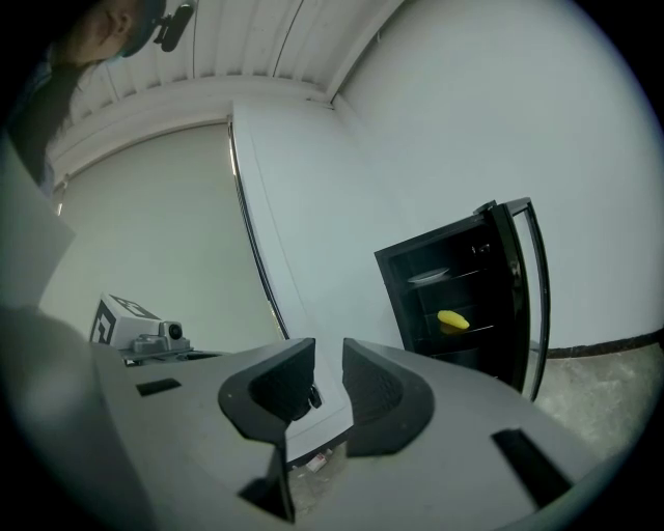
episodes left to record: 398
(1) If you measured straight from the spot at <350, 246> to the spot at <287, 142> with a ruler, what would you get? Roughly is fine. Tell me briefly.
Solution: Looks like 34 inches.
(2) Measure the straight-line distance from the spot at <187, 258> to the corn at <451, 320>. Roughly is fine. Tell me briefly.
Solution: Around 52 inches, point to point.
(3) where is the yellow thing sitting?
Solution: on a shelf in the open black cabinet
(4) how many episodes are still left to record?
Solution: 398 episodes
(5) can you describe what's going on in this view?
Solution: a gripper with two dark jaws points into a plain room with pale walls and a ribbed white ceiling. on the right, a small black cabinet that looks like a mini fridge stands open with a yellow item on one of its shelves. part of a person wearing a cap shows at the top left.
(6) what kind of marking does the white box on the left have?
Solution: it has bold black and white square markings, like a printed tag.
